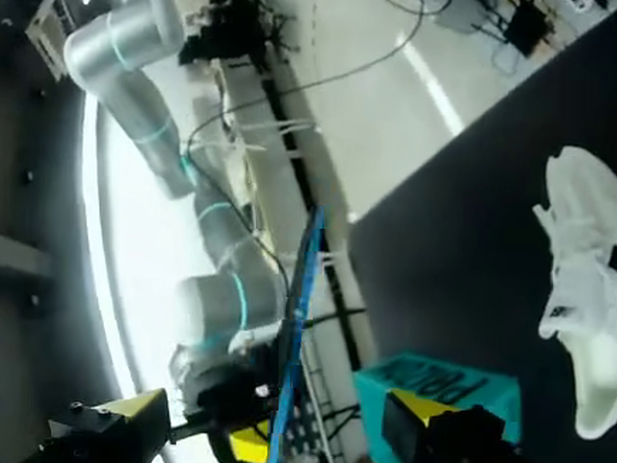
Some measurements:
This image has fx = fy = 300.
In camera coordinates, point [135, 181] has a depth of 121.6 inches.
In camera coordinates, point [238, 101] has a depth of 138.8 inches.
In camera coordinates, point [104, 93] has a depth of 13.4 inches.
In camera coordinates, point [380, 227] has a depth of 29.7 inches.
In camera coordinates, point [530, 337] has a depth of 13.3 inches.
